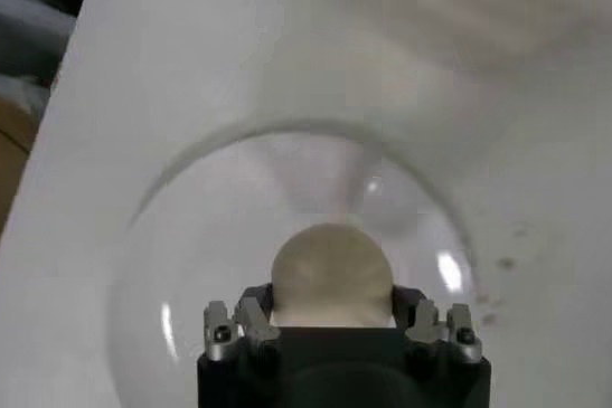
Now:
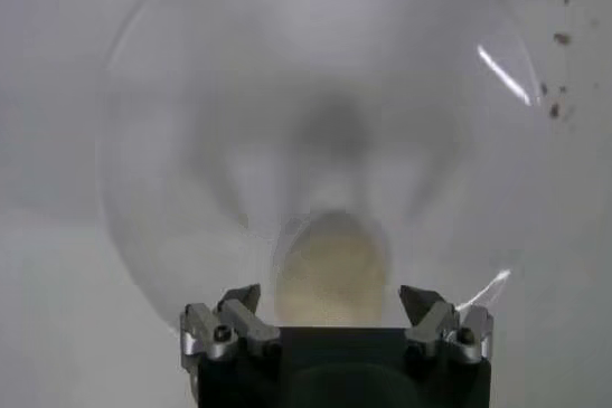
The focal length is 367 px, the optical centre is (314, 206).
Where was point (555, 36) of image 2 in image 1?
[501, 260]
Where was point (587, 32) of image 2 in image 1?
[528, 263]
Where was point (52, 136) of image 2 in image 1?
[90, 229]
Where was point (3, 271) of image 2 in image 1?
[13, 321]
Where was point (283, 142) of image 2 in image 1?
[264, 284]
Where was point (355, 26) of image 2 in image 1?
[345, 213]
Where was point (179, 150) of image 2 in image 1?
[182, 268]
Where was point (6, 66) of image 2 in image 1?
[77, 170]
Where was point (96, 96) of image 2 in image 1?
[134, 209]
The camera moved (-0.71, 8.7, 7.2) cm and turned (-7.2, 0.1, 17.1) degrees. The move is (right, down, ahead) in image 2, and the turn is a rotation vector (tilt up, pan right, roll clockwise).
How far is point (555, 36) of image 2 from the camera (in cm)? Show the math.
Match in image 1: (501, 260)
Lens distortion: small
With the camera's turn undone = (501, 260) rotated by (7.2, -0.1, -17.1) degrees = (501, 157)
Shift in y = 157 - 36 = 121 px
Pixels from centre = 157 - 206 = -49 px
Depth = (focal length × move down - pixels from centre × move ahead) / shift = (367 × 8.7 - (-49) × 7.2) / 121 = (3192.9 - (-352.8)) / 121 = 3545.7 / 121 = 29.3 cm
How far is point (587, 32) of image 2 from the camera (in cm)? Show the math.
Match in image 1: (528, 263)
Lens distortion: small
With the camera's turn undone = (528, 263) rotated by (7.2, -0.1, -17.1) degrees = (527, 152)
Shift in y = 152 - 32 = 120 px
Pixels from centre = 152 - 206 = -54 px
Depth = (focal length × move down - pixels from centre × move ahead) / shift = (367 × 8.7 - (-54) × 7.2) / 120 = (3192.9 - (-388.8)) / 120 = 3581.7 / 120 = 29.8 cm
